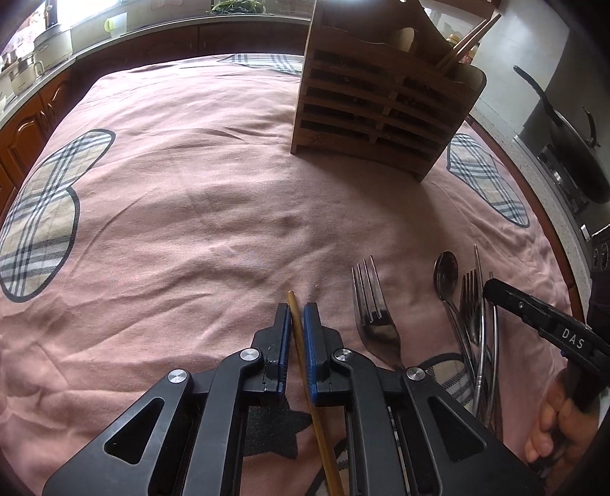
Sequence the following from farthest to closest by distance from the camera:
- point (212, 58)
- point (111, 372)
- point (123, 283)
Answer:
point (212, 58) → point (123, 283) → point (111, 372)

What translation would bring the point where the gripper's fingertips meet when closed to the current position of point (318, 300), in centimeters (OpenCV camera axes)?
(1.4, -0.7, 0.0)

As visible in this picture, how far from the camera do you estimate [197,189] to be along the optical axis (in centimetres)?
15.5

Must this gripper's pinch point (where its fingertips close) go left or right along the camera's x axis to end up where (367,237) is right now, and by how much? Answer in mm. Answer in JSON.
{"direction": "right", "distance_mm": 52}

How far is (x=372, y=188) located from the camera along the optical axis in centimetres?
18.7

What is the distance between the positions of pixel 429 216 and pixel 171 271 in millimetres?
206

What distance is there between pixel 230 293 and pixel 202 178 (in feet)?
0.304

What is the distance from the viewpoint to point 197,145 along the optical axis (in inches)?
7.13

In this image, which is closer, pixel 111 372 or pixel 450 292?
pixel 111 372

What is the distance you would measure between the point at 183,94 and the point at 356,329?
1.055 feet

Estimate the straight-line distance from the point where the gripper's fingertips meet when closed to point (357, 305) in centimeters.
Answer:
3.8

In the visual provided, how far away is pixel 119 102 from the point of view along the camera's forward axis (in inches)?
8.53

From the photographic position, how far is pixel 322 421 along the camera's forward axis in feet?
0.319

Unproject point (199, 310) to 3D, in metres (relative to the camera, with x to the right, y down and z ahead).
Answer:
(-0.050, 0.032, 0.115)

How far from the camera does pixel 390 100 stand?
144 mm

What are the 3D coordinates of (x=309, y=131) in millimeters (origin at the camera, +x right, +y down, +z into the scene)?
(14, -99, 179)

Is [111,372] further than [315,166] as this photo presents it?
No

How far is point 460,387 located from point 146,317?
8.07 inches

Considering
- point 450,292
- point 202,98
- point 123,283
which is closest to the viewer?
point 123,283

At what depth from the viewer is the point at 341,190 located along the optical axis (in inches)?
7.04

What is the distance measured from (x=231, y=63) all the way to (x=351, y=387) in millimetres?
466

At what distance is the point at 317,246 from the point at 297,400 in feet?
0.301

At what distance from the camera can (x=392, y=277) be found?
0.482 ft

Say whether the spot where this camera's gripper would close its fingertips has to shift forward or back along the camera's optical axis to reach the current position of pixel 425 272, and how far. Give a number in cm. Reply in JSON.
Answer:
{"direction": "forward", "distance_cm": 2.3}

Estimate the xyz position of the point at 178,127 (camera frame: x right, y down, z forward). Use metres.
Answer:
(-0.115, -0.123, 0.192)

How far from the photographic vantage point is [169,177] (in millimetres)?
157

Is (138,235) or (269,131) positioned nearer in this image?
(138,235)
